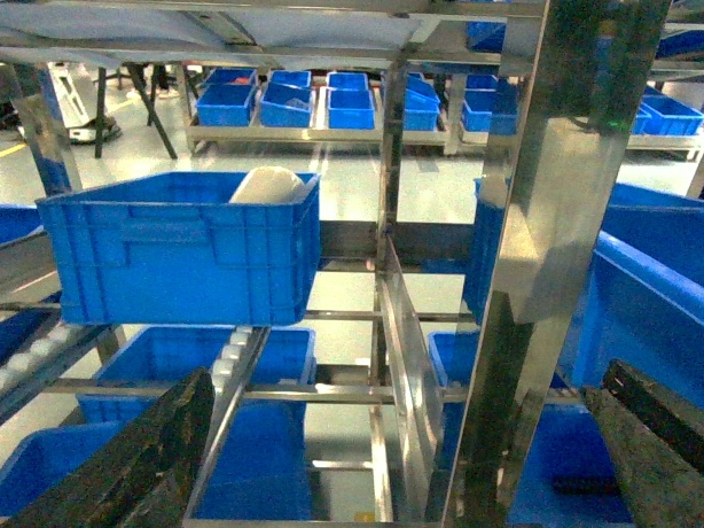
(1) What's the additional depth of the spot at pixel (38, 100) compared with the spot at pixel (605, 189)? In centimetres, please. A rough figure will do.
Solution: Approximately 70 cm.
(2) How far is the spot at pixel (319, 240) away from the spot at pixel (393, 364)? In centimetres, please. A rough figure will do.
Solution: Approximately 38 cm.
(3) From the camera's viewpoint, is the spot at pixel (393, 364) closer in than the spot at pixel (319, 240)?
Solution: Yes.
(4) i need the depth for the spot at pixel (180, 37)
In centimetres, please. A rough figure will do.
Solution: Approximately 54 cm.
